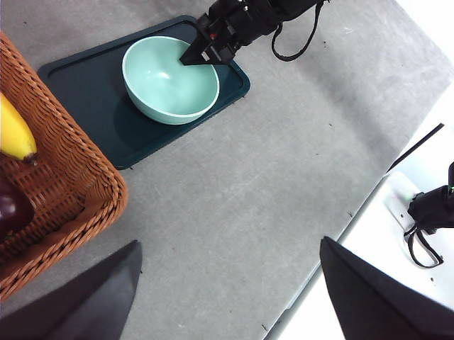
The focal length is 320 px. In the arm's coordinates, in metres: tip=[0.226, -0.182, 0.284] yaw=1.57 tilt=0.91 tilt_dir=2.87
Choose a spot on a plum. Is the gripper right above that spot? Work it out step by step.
Plum: at (10, 209)
Spot straight below the gripper: (153, 313)
Offset right in the image ≈ -0.139 m
Offset up in the image ≈ 0.075 m
Image right, in the arm's axes = (cos(yaw), sin(yaw)) = (cos(1.57), sin(1.57)) = (0.001, 1.000)
Image up, in the arm's axes = (-sin(yaw), cos(yaw)) = (-1.000, 0.001)
Move = offset right × image right + offset up × image up = -0.139 × (0.001, 1.000) + 0.075 × (-1.000, 0.001) = (-0.075, -0.139) m
Goal = tip + move = (0.226, -0.182) + (-0.075, -0.139) = (0.151, -0.321) m
Length of the move = √((-0.075)² + (-0.139)²) = 0.158 m
Lined up (within 0.02 m)? 0.158 ≥ 0.02, so no
